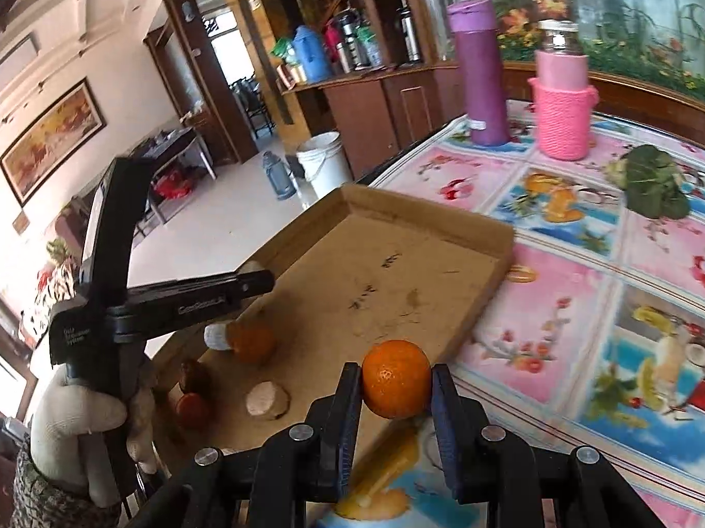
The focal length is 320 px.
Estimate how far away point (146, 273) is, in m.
2.099
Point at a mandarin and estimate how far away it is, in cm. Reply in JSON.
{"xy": [395, 367], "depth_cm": 11.5}
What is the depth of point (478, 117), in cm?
39.0
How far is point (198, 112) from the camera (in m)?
2.834
